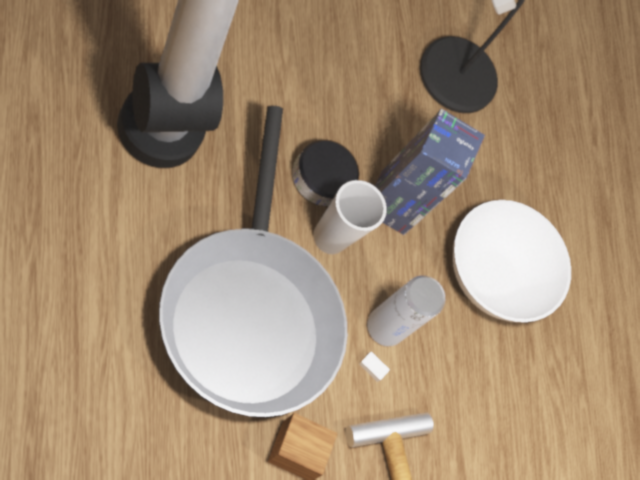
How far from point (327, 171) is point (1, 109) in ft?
1.389

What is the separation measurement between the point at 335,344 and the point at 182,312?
7.68 inches

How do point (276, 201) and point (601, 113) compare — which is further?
point (601, 113)

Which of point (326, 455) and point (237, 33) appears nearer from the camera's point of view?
point (326, 455)

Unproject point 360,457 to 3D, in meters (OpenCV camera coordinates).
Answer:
(0.050, 0.271, 1.712)

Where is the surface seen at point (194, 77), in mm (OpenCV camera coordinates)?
(-148, -192, 1622)

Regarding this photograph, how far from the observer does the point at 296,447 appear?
1.641 m

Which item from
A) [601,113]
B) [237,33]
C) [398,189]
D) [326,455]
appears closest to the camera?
[326,455]

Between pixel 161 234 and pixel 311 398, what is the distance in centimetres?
28.1

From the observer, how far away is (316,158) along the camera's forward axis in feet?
5.920

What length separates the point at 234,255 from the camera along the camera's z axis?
173.9cm

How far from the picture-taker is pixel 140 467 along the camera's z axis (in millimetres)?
1612

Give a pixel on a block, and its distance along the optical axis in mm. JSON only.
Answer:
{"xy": [374, 366], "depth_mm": 1752}

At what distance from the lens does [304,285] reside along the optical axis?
1.755 metres

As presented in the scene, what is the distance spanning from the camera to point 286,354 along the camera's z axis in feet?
5.654

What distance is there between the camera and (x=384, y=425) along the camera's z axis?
171.0 cm

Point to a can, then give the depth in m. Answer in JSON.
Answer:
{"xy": [406, 310], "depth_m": 1.674}

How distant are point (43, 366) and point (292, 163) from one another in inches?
17.26

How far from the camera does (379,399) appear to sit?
1750 millimetres
